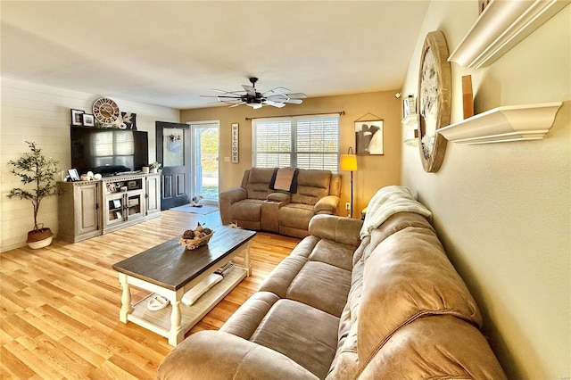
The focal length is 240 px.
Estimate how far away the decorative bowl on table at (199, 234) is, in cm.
231.2
